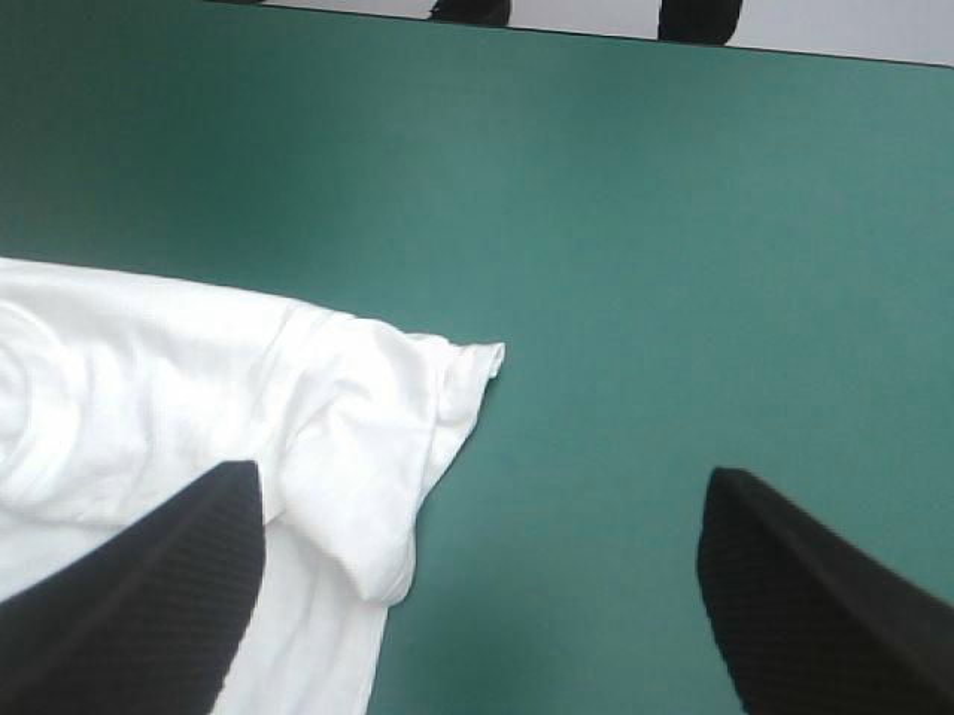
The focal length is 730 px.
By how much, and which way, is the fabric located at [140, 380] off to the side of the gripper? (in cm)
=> Left: 18.4cm
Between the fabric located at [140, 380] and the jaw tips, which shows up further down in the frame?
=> The jaw tips
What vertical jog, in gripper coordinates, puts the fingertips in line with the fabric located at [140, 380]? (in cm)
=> Down: 9.9cm
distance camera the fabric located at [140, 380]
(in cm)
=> 40.4cm
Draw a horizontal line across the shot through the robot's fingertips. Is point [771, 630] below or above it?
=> Below
